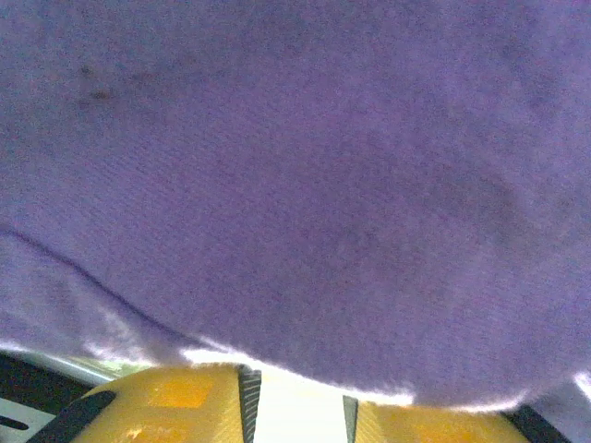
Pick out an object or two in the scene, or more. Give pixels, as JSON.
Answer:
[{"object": "lavender t-shirt", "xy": [305, 185]}]

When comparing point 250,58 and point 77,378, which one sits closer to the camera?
point 250,58

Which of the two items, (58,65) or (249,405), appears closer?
(58,65)

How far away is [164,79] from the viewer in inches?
1.70

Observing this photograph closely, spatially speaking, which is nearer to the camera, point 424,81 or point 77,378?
point 424,81

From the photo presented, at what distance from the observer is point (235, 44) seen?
4.2 centimetres

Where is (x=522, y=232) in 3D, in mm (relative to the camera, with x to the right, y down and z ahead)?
(30, 1, 47)

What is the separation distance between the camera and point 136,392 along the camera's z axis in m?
0.07

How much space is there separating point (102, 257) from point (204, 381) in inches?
1.46

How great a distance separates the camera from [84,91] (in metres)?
0.04

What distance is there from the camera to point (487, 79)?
4.3 centimetres

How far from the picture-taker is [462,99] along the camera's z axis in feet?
0.14

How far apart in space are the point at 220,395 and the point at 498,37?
70 millimetres

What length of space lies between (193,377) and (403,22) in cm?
6.9

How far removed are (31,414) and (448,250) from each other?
0.448ft

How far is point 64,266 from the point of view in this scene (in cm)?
4.5

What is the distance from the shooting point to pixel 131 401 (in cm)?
6.3

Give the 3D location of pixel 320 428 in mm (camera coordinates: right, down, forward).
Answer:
(8, 69, 120)
